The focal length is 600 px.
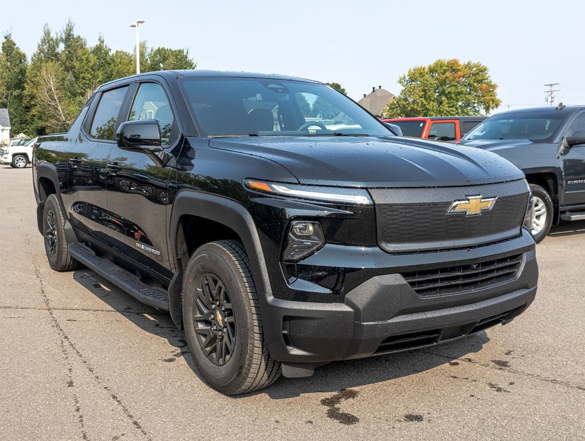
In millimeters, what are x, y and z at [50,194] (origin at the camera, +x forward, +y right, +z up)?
(6465, -2620, 282)

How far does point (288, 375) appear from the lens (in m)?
2.97

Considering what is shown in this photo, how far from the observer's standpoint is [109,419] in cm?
305

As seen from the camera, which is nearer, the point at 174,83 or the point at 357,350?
the point at 357,350

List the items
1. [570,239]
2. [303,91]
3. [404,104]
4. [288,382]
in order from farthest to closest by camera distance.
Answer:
[404,104] > [570,239] > [303,91] > [288,382]

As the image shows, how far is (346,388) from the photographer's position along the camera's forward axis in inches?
135

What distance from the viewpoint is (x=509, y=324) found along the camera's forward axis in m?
4.53

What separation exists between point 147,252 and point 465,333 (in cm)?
217

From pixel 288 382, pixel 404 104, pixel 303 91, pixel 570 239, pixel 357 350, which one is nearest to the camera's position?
pixel 357 350

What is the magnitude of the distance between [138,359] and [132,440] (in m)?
1.05

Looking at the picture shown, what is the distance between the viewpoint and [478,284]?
10.3 feet

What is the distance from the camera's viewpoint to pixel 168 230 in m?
3.71

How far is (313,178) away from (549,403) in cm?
177

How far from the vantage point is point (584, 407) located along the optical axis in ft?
10.4

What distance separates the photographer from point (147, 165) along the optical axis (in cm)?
395

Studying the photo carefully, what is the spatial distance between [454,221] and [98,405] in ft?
6.92

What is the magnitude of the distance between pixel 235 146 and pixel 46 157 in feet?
11.9

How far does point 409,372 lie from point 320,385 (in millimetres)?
573

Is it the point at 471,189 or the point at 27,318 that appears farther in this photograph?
the point at 27,318

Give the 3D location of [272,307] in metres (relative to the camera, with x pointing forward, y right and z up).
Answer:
(2.83, -0.09, -0.41)

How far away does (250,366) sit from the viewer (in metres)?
3.03

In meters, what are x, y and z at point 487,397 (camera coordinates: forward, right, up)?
(3.29, 1.07, -0.97)

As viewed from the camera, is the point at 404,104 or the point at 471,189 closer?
the point at 471,189
